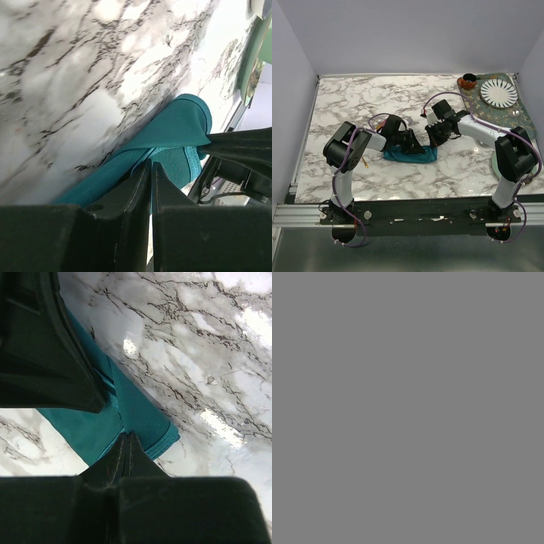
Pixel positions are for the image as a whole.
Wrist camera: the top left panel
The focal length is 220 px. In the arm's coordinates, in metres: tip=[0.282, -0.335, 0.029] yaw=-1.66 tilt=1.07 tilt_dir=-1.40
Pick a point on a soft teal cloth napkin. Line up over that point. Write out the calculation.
Soft teal cloth napkin: pixel (187, 122)
Where the gripper would land: (134, 160)
Offset right in the picture ≈ 0.029 m
Offset up in the picture ≈ 0.023 m
Picture right, in the arm's axes = (cos(yaw), sin(yaw)) = (cos(-1.66), sin(-1.66)) = (-0.089, -0.996)
Picture up, in the arm's axes = (-sin(yaw), cos(yaw)) = (0.996, -0.089)
Move = offset right × picture right + offset up × picture up = 0.029 × (-0.089, -0.996) + 0.023 × (0.996, -0.089) = (0.020, -0.031) m
Target = tip + move = (0.282, -0.335) + (0.020, -0.031) = (0.302, -0.366) m
Distance to move = √(0.020² + (-0.031)²) = 0.037 m
Lined up before the move (within 0.02 m)? 0.037 ≥ 0.02, so no
